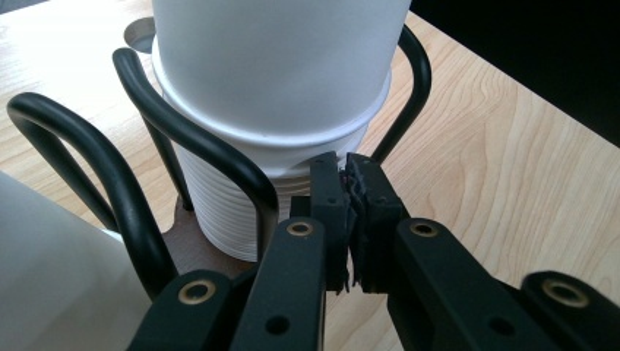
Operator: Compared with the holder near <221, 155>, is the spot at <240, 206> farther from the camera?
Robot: Yes.
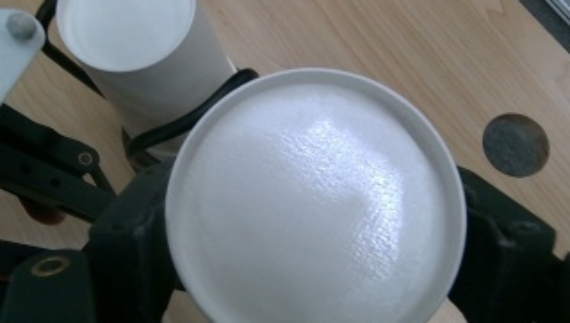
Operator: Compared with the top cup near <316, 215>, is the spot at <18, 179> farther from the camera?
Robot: Yes.
